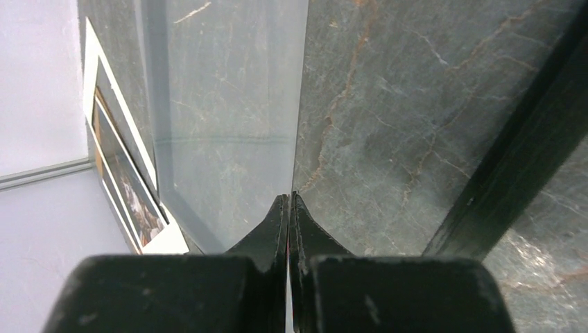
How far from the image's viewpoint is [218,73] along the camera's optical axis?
249 millimetres

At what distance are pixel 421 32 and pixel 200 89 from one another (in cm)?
20.7

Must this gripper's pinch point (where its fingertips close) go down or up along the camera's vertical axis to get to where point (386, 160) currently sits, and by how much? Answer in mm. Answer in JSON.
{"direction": "up", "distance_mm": 20}

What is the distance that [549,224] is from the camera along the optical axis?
11.4 centimetres

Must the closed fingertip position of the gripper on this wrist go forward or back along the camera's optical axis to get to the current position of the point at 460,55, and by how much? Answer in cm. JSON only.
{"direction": "back", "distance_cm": 3.0}

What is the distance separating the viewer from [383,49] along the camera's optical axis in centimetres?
14.2

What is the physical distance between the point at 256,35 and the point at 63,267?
2.861ft

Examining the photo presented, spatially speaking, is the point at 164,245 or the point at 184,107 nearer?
the point at 184,107

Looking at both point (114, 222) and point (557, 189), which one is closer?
point (557, 189)

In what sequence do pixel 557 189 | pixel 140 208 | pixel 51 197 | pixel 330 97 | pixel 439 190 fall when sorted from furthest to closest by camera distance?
pixel 51 197, pixel 140 208, pixel 330 97, pixel 439 190, pixel 557 189

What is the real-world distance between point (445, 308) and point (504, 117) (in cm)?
11.3

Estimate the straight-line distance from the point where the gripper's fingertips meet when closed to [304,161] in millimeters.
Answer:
58

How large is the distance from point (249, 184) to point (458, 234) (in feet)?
0.553

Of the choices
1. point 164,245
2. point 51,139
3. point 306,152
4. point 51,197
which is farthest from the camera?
point 51,197

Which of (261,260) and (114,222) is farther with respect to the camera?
(114,222)

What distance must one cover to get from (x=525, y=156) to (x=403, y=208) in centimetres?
6.0

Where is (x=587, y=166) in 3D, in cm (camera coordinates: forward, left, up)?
(10.2, -10.1, 0.0)

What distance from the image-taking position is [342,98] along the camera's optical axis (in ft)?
0.548

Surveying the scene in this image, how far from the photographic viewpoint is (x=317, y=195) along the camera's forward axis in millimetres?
203

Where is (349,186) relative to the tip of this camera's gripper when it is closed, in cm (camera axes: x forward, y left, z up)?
(3.2, -3.6, 0.5)

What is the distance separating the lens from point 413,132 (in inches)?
5.62

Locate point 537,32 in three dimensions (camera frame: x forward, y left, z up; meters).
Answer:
(0.102, -0.084, 0.046)

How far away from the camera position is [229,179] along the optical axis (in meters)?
0.284

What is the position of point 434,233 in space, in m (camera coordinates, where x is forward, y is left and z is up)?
(0.149, -0.071, -0.033)

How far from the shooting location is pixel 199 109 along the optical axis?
289mm

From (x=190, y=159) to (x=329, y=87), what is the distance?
219 mm

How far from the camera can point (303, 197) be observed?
0.214 m
